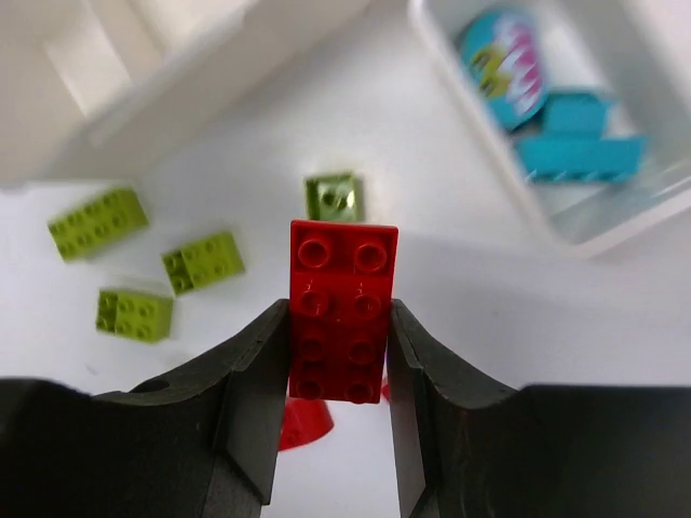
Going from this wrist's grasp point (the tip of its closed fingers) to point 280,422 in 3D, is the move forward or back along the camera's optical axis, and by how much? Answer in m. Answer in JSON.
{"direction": "back", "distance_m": 0.027}

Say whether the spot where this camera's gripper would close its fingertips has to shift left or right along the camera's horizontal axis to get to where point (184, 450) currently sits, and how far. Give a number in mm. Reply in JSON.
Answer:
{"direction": "left", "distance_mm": 18}

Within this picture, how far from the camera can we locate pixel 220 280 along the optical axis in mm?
283

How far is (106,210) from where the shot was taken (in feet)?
0.963

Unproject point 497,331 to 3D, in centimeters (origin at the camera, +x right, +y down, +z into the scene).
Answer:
(9.3, 5.0, 27.6)

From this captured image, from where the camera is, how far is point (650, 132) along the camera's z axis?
0.814ft

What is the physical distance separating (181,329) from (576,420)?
1.042ft

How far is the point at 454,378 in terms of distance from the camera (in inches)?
3.16

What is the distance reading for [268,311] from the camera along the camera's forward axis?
130mm

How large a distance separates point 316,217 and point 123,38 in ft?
0.583

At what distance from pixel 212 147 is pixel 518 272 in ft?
0.736

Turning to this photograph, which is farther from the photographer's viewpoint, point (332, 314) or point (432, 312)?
point (432, 312)

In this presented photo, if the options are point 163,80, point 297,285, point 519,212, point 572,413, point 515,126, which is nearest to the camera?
point 572,413

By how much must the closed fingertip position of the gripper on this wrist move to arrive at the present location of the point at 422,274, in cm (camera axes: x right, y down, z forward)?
(5.0, -0.7, 13.2)

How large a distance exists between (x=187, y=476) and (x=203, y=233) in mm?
260

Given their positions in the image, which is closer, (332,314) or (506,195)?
(332,314)

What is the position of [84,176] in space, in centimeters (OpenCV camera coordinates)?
(-16.4, -4.8, 25.5)

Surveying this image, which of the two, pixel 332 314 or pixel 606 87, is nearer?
pixel 332 314

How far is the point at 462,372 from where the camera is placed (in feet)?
0.275

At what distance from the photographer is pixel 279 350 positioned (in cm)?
11.8

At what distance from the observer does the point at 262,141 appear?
0.290m

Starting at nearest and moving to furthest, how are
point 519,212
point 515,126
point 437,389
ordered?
point 437,389, point 515,126, point 519,212

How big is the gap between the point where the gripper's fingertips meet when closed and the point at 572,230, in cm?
14.9

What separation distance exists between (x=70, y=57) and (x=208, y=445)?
352 millimetres

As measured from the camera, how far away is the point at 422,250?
280 mm

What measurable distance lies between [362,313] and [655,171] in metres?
0.223

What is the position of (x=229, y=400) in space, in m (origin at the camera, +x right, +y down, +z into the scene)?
(-0.022, 0.025, 0.074)
